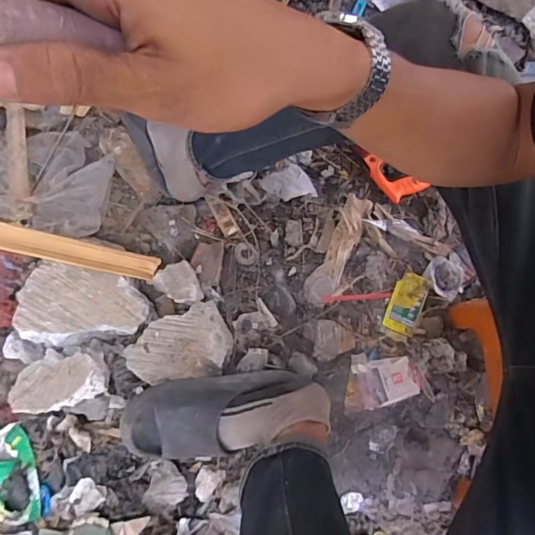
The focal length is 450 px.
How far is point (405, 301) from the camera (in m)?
0.813
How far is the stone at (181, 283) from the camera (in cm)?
79.6
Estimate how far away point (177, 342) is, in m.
0.732
